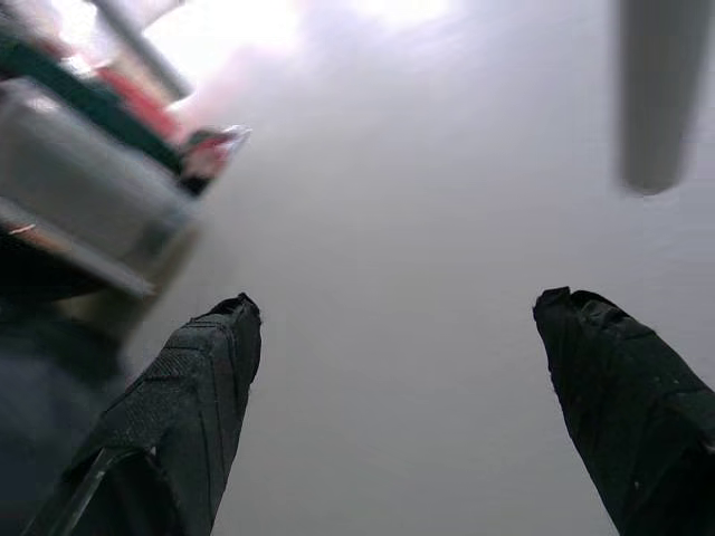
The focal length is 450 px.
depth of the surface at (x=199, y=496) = 7.1 cm
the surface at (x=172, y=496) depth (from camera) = 6.3 cm
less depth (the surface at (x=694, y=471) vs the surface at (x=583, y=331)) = the surface at (x=694, y=471)
